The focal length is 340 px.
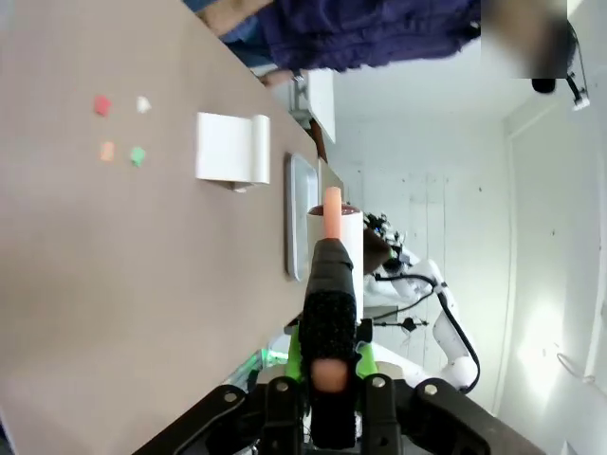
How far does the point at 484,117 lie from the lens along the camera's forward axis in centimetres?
354.3

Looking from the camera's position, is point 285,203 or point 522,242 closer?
point 285,203

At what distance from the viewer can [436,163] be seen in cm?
380.1

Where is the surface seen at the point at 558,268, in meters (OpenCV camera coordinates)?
(2.237, 0.317, 2.437)

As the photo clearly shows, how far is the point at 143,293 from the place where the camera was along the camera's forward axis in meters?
0.368

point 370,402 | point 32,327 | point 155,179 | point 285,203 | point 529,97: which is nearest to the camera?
point 370,402

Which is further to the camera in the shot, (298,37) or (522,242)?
(522,242)

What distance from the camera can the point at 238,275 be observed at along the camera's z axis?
2.058 feet

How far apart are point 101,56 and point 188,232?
0.867ft

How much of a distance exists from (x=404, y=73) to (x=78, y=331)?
342.6 cm

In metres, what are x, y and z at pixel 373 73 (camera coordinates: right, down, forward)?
(0.692, -1.581, 3.129)

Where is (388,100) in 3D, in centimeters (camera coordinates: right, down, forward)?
(95.4, -149.1, 360.2)

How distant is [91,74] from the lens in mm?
274

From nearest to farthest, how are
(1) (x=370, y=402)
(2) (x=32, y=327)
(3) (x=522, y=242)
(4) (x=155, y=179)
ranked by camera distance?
(1) (x=370, y=402), (2) (x=32, y=327), (4) (x=155, y=179), (3) (x=522, y=242)

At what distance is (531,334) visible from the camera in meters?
2.869

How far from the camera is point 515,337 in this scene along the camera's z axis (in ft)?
10.804

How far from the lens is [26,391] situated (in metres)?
0.193

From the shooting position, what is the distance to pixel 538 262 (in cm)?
284.7

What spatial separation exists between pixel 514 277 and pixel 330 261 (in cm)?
412.6

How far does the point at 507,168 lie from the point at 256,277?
12.664ft

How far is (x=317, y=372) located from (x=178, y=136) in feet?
1.347

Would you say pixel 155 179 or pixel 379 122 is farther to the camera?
pixel 379 122

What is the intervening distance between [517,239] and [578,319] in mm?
1558
